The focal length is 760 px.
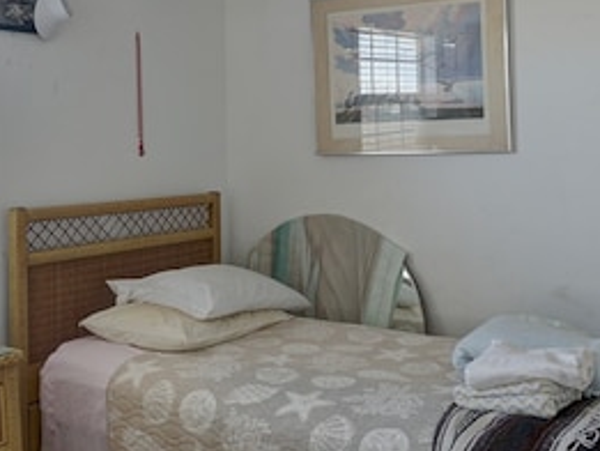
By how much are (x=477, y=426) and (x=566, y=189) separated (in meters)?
1.31

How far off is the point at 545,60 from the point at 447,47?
43 cm

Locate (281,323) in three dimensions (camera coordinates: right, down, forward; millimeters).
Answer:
(-67, 396, 3197)

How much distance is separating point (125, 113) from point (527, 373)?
207 centimetres

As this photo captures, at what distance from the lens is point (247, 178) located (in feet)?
12.7

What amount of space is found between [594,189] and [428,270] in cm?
81

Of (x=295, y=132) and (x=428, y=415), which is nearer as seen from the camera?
(x=428, y=415)

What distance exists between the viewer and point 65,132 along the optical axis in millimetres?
3102

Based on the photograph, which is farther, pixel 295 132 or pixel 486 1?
pixel 295 132

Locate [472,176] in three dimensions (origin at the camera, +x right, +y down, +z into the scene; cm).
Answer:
(75, -22, 320)

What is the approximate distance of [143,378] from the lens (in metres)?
2.65

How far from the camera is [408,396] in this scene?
231 cm

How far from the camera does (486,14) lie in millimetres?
3044

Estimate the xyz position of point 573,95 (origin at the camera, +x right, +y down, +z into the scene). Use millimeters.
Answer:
(1102, -522, 2919)

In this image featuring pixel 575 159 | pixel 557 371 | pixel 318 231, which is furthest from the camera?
pixel 318 231

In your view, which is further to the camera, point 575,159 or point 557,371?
point 575,159

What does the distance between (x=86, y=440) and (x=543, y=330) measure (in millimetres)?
1624

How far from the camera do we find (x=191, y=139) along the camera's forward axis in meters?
3.69

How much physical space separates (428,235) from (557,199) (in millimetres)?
604

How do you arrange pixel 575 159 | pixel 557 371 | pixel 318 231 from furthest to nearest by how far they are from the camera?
1. pixel 318 231
2. pixel 575 159
3. pixel 557 371

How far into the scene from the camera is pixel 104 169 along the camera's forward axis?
326 cm

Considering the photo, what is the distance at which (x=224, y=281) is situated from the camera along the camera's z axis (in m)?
3.08

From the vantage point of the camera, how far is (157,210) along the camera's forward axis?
346 centimetres
